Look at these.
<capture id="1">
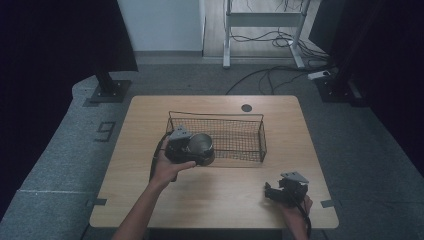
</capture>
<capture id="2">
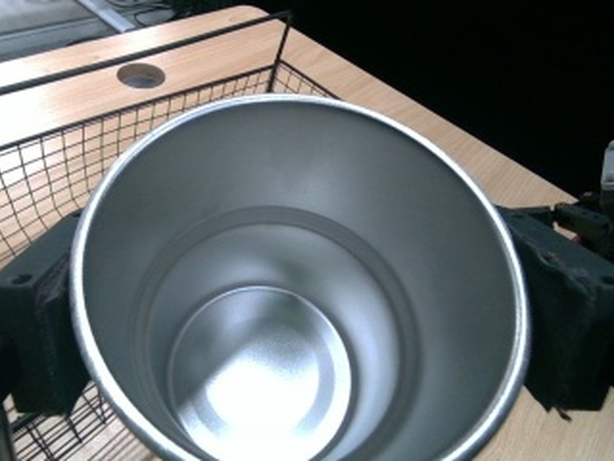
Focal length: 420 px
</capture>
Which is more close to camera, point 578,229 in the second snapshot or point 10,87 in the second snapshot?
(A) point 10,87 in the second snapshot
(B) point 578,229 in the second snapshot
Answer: (A) point 10,87 in the second snapshot
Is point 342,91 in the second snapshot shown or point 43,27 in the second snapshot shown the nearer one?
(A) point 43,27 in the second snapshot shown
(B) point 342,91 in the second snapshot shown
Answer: (B) point 342,91 in the second snapshot shown
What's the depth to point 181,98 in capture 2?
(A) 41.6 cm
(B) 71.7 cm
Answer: (A) 41.6 cm
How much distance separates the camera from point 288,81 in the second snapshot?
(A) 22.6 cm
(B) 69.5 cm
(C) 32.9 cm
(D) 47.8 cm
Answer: (D) 47.8 cm
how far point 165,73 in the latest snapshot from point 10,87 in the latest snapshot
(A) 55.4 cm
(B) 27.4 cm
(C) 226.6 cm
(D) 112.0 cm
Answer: (B) 27.4 cm
